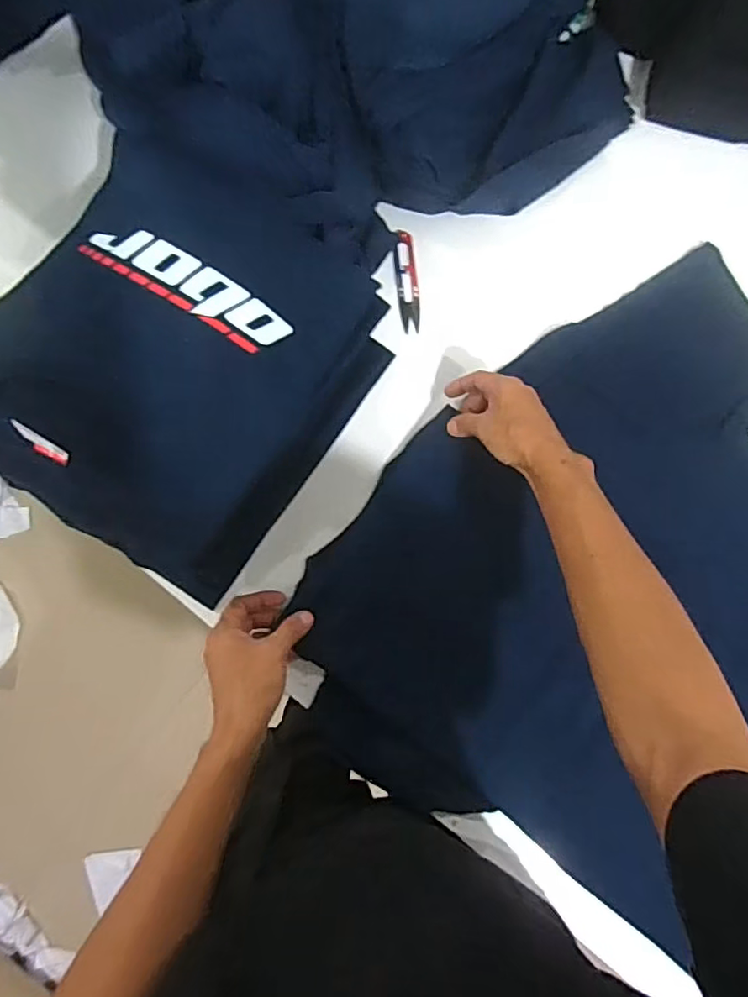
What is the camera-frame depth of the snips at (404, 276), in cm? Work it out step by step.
Edge pixels: (400, 230), (412, 331)
True size across the line of sight ≈ 11.6 cm
Size in the image = √((412 − 400)² + (331 − 230)²) = 102 px
Focal length ≈ 550 px
Distance from the camera = focal length × true size / size in the image = 550 × 11.6 / 102 = 62.5 cm
